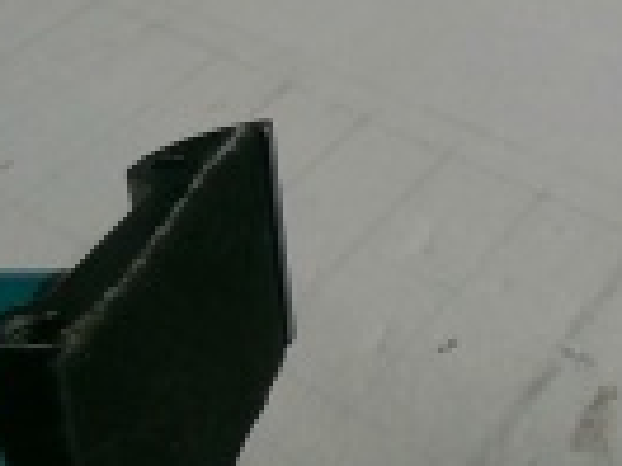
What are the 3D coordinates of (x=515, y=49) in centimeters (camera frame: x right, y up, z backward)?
(4.0, 3.6, -19.5)

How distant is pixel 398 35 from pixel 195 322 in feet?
0.43

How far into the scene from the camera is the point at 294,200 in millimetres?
181

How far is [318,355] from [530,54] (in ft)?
0.25

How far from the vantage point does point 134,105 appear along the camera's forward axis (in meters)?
0.21

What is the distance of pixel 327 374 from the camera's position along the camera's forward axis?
0.15 m

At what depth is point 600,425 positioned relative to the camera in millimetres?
137

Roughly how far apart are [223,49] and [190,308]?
138 millimetres

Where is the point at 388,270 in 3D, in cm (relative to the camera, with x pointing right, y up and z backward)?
(1.3, -0.6, -16.5)

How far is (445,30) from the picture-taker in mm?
204

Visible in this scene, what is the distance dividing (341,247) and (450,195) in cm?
2.0

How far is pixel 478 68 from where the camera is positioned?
0.19 meters

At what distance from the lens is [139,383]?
7.7cm

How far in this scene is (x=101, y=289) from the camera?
0.07 metres

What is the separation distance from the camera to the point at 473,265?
0.527 feet

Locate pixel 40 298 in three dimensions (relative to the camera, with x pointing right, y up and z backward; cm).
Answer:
(-1.8, -0.4, -7.6)
